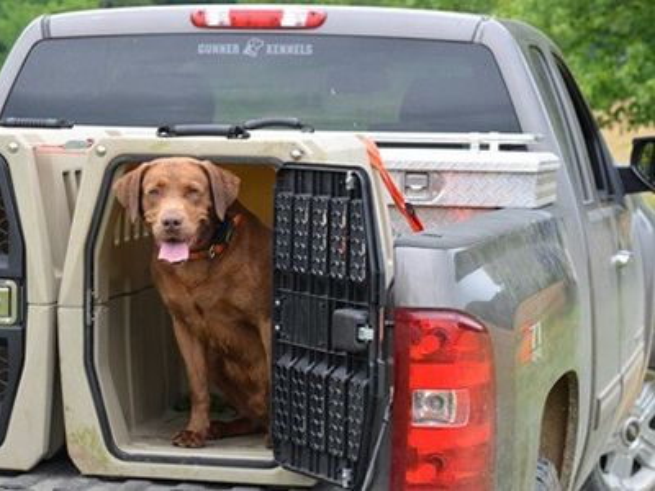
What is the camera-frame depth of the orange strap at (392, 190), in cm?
437.9
